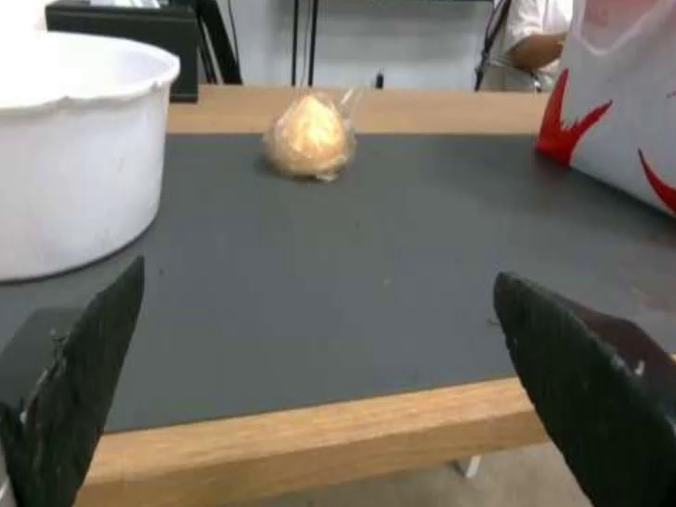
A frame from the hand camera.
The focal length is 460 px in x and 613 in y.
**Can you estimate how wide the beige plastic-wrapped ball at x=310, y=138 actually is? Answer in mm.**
It measures about 91mm.

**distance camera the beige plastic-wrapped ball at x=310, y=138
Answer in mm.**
Roughly 456mm from the viewpoint.

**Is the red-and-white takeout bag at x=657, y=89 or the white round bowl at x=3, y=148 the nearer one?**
the white round bowl

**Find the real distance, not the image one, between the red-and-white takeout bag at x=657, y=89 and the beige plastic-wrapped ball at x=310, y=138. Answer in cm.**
I'd say 32.5cm.

